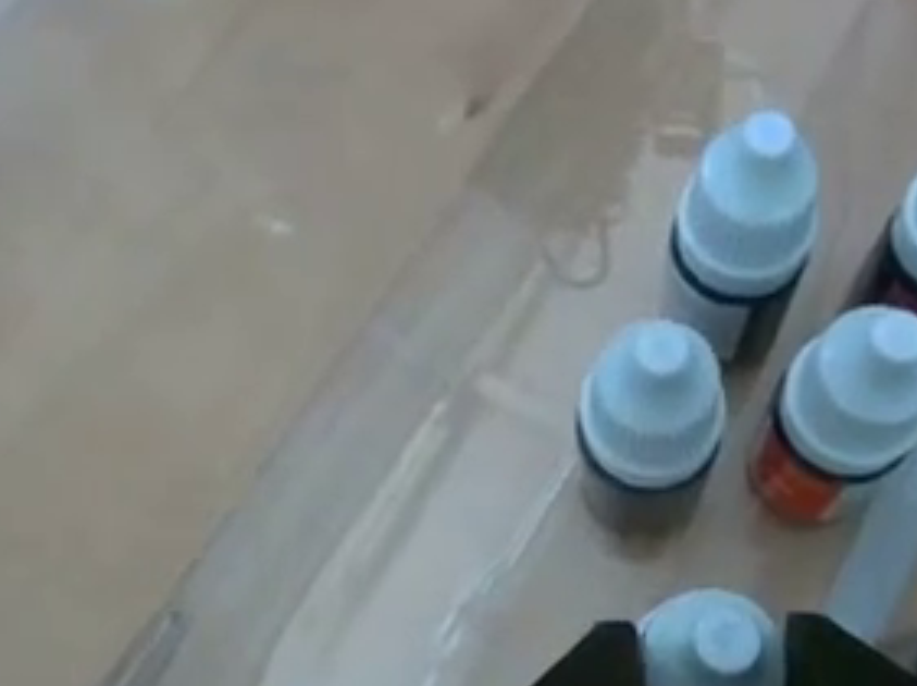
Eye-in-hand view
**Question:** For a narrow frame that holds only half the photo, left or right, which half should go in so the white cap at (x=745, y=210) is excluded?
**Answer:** left

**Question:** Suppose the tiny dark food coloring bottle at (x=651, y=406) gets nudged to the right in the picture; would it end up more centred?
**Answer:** no

